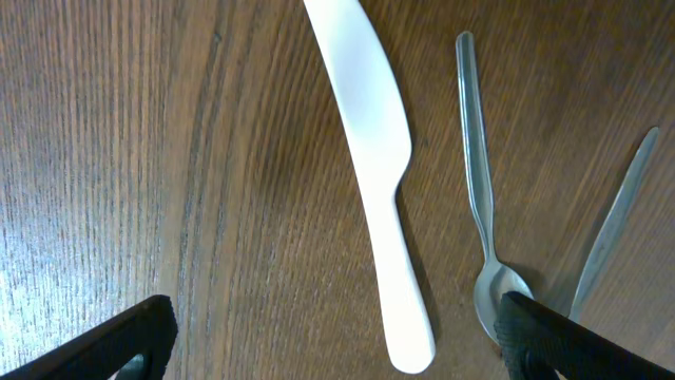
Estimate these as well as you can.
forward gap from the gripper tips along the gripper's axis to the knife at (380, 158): 5.0 cm
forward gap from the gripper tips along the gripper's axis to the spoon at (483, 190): 5.7 cm
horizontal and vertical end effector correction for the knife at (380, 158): right: 1.6 cm, up: 2.7 cm
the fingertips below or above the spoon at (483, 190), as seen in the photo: below
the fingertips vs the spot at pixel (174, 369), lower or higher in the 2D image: higher
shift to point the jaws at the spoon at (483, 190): right: 6.1 cm, up: 1.0 cm
